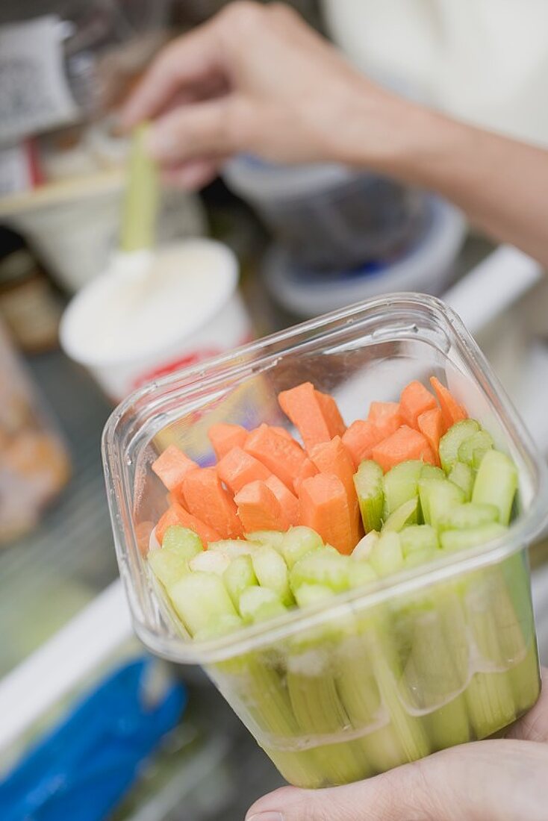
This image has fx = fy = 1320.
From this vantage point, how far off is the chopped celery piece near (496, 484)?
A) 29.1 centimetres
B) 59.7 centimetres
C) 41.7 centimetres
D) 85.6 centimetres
C
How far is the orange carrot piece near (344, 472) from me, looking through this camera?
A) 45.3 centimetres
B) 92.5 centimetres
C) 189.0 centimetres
A
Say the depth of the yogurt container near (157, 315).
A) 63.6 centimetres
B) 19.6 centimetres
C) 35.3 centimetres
A
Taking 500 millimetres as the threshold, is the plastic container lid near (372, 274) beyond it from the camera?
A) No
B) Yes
B
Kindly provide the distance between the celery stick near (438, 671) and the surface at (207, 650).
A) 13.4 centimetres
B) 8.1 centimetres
B
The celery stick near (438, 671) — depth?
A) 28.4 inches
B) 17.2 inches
B
